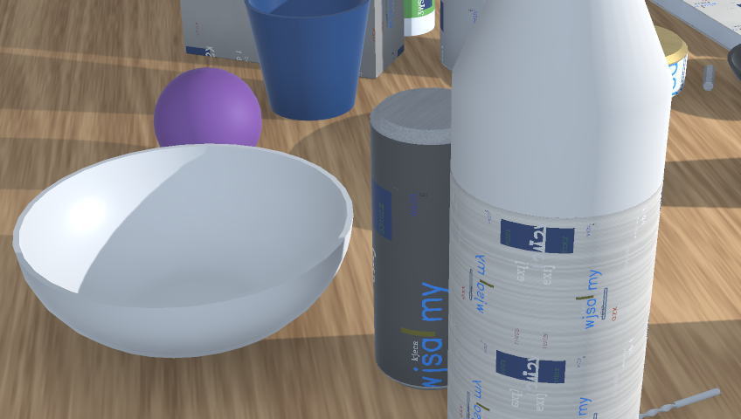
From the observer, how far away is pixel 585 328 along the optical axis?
17.29 inches

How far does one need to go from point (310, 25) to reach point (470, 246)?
0.395 meters

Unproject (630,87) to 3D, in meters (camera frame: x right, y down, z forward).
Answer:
(0.084, -0.039, 0.403)

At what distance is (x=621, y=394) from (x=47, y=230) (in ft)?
1.052

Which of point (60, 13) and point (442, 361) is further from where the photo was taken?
point (60, 13)

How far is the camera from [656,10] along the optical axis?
40.62 inches

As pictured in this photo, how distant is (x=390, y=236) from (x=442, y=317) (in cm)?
4.5

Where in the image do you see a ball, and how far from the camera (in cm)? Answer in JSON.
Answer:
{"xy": [207, 110], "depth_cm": 74.1}

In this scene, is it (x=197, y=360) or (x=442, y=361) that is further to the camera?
(x=197, y=360)

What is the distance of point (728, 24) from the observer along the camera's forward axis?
0.953 meters

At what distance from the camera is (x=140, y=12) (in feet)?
3.455

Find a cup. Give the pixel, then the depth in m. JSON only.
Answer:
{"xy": [309, 54], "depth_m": 0.820}

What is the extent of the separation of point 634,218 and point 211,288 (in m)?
0.292

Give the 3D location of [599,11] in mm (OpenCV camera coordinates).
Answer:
(73, -63, 398)

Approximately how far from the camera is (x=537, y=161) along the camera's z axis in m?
0.409

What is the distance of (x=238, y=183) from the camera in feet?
2.271

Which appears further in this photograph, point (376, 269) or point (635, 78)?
point (376, 269)

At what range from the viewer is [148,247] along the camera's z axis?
0.681 metres

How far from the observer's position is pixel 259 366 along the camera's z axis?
60.2 centimetres
